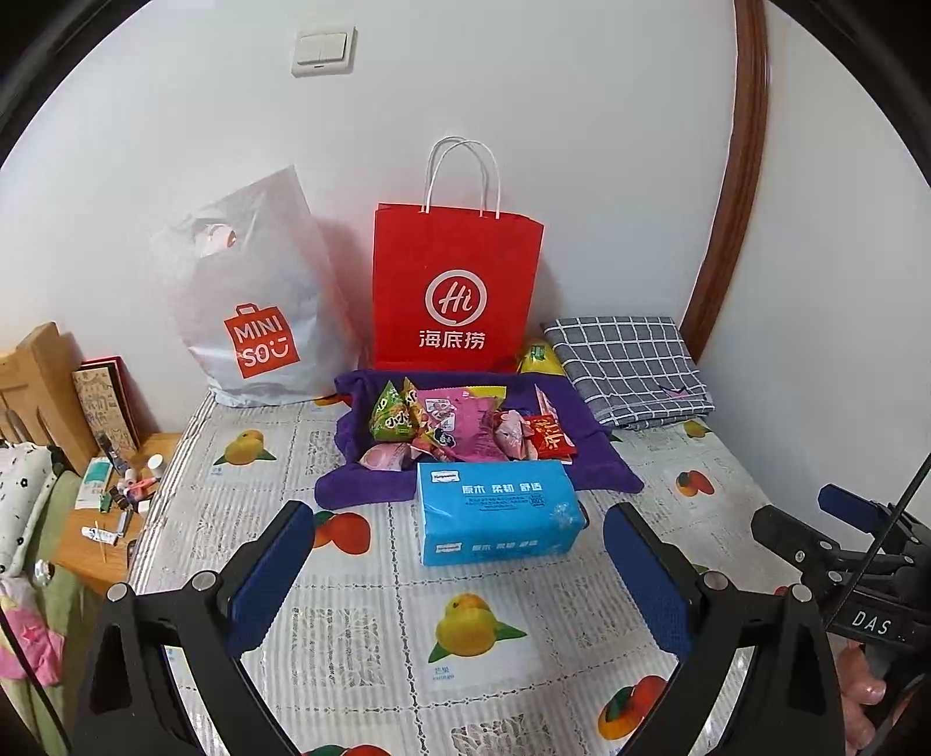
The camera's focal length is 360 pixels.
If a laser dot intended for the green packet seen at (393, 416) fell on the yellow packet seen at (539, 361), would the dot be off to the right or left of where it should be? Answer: right
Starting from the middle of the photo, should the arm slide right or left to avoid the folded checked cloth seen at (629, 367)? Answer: left
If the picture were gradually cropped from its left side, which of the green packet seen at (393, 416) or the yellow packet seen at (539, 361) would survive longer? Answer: the yellow packet
